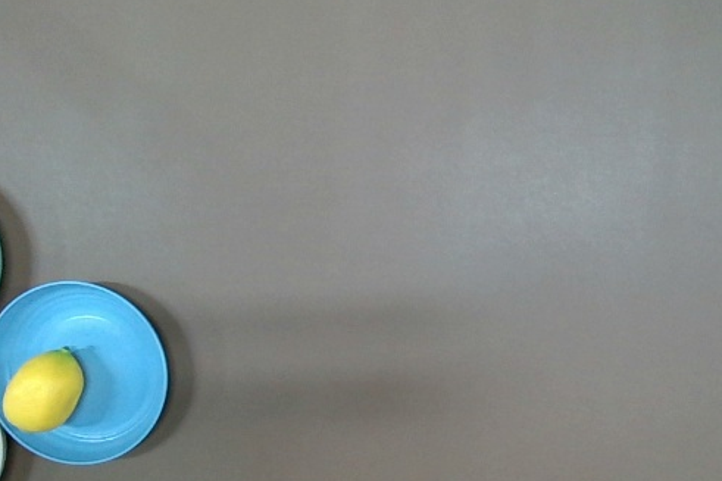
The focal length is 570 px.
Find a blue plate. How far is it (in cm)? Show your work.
Pixel: (83, 316)
Edges: (33, 288), (117, 457)
Size in pixels = √((117 - 33)² + (457 - 288)²) = 189 px
Physical size ≈ 19.9 cm
Depth = focal length · physical size / size in pixels = 570 · 19.9 / 189 = 60.0 cm
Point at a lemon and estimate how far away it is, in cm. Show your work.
Pixel: (44, 390)
Edges: (28, 362), (59, 424)
Size in pixels = √((59 - 28)² + (424 - 362)²) = 69 px
Physical size ≈ 6.9 cm
Depth = focal length · physical size / size in pixels = 570 · 6.9 / 69 = 57.0 cm
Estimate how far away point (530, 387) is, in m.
0.609
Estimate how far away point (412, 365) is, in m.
0.611
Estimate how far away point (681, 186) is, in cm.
58.5
